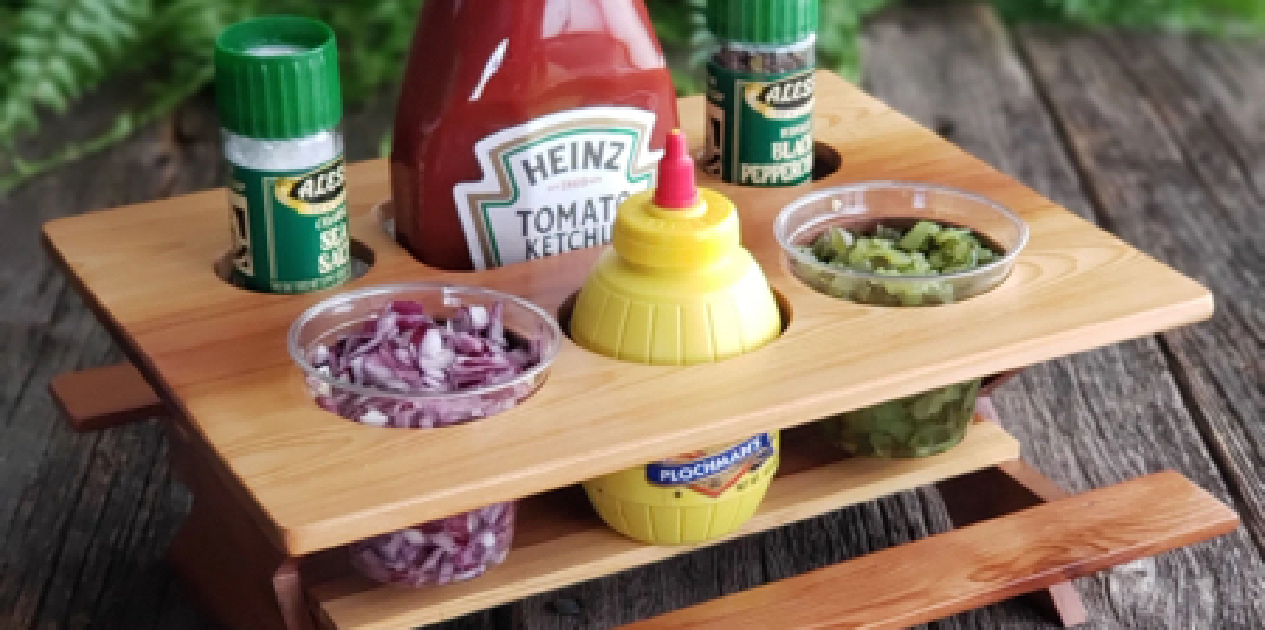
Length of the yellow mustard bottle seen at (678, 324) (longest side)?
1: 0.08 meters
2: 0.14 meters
2
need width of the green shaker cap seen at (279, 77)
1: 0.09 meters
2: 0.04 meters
2
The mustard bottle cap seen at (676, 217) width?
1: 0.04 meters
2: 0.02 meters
1
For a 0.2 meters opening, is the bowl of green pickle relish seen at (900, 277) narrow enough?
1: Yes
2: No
1
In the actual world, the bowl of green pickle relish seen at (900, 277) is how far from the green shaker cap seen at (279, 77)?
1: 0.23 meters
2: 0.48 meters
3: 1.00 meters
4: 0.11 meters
1
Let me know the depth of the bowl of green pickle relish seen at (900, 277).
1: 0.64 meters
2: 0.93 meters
2
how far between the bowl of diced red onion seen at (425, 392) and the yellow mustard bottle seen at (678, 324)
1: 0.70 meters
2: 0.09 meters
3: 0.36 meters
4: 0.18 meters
2
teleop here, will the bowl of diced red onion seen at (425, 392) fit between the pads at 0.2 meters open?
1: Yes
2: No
1
